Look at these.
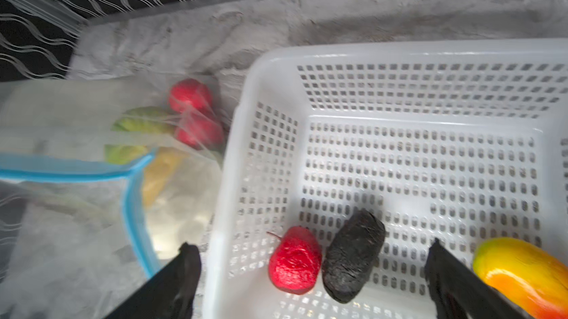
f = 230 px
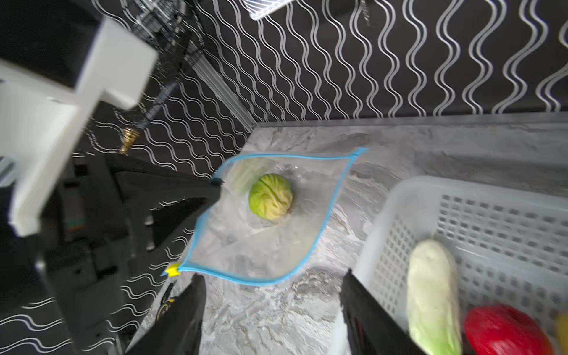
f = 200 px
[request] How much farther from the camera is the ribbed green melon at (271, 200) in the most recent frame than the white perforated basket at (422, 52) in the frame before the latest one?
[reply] 21.4 centimetres
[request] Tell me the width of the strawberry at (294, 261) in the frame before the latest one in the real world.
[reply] Approx. 5.0 centimetres
